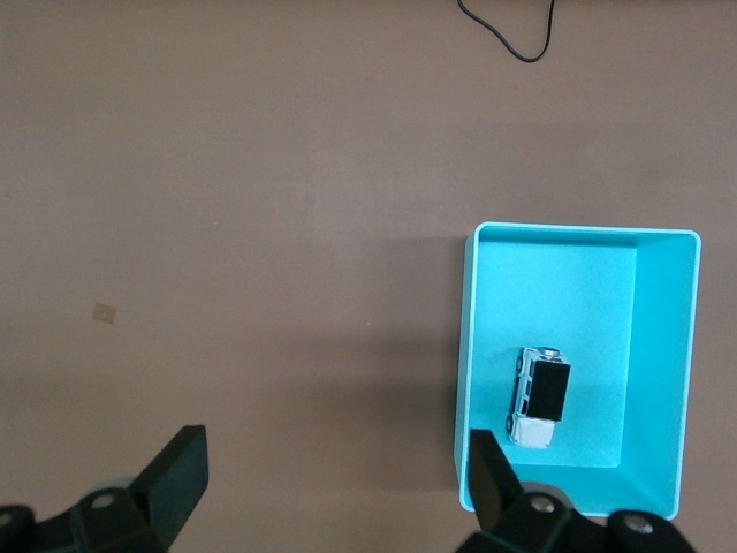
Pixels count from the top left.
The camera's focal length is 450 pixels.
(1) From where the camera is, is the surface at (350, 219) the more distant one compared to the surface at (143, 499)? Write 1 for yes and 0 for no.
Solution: 1
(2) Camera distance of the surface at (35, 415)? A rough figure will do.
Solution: Relative to the camera, the surface at (35, 415) sits at a depth of 604 millimeters.
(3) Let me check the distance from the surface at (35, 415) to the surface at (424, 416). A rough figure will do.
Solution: The real-world distance between the surface at (35, 415) and the surface at (424, 416) is approximately 531 millimeters.
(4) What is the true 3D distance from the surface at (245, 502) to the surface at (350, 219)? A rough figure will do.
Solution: The 3D distance between the surface at (245, 502) and the surface at (350, 219) comes to 409 millimeters.
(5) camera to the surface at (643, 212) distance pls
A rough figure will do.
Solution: The image puts the surface at (643, 212) at a depth of 570 millimeters.
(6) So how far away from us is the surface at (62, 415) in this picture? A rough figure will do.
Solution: The camera sees the surface at (62, 415) at a depth of 603 millimeters.
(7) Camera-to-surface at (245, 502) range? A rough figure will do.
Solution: The camera is separated from the surface at (245, 502) by 603 millimeters.
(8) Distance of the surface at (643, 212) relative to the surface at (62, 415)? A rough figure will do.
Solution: Going straight from the surface at (62, 415) to the surface at (643, 212) covers 819 millimeters.
